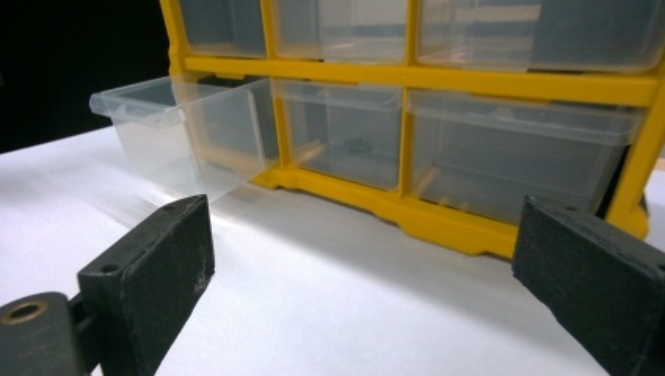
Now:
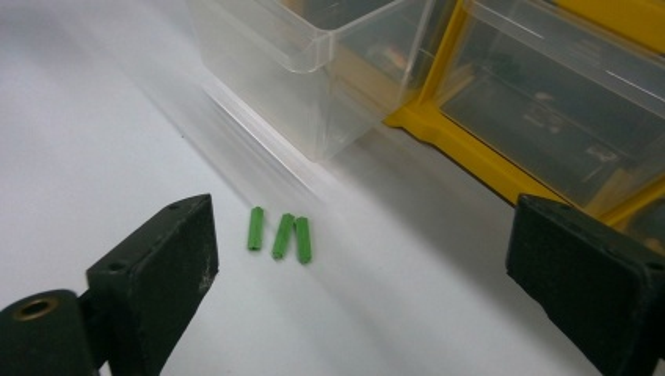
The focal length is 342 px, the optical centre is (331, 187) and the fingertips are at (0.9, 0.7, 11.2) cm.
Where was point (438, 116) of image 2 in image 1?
[297, 170]
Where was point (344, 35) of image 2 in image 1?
[187, 108]
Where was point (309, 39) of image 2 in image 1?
[164, 111]
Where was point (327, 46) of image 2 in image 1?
[177, 113]
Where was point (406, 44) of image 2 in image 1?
[245, 123]
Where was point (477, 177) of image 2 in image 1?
[337, 202]
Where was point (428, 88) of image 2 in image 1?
[284, 155]
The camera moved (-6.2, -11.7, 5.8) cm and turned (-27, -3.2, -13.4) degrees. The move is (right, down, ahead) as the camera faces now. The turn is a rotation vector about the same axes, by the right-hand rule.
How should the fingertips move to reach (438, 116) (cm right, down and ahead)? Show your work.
In image 1: (297, 170)
Lens distortion: small
With the camera's turn undone = (297, 170) rotated by (27, 3.2, 13.4) degrees = (339, -14)
Disparity in y = -14 - 116 = -130 px
Pixels from centre = -14 - 187 = -201 px
Depth = (focal length · move down - pixels from centre · move ahead) / disparity = (342 · (-11.7) - (-201) · 5.8) / (-130) = (-4001.4 - (-1165.8)) / (-130) = -2835.6 / (-130) = 21.8 cm
Right of the camera = (x - centre x) · depth / focal length = (438 - 331) · 21.8 / 342 = 6.8 cm
Down from the camera = (y - centre y) · depth / focal length = (116 - 187) · 21.8 / 342 = -4.5 cm
Offset = (right, down, depth) - fingertips = (6.8, -4.5, 21.8) - (0.9, 0.7, 11.2) = (5.9, -5.2, 10.6) cm
If I closed now, would that point be between the fingertips? no
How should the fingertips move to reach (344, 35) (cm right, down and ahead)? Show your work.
In image 1: (187, 108)
Lens distortion: small
With the camera's turn undone = (187, 108) rotated by (27, 3.2, 13.4) degrees = (220, -137)
Disparity in y = -137 - 35 = -172 px
Pixels from centre = -137 - 187 = -324 px
Depth = (focal length · move down - pixels from centre · move ahead) / disparity = (342 · (-11.7) - (-324) · 5.8) / (-172) = (-4001.4 - (-1879.2)) / (-172) = -2122.2 / (-172) = 12.3 cm
Right of the camera = (x - centre x) · depth / focal length = (344 - 331) · 12.3 / 342 = 0.5 cm
Down from the camera = (y - centre y) · depth / focal length = (35 - 187) · 12.3 / 342 = -5.5 cm
Offset = (right, down, depth) - fingertips = (0.5, -5.5, 12.3) - (0.9, 0.7, 11.2) = (-0.4, -6.2, 1.1) cm
If I closed now, would that point be between the fingertips? no
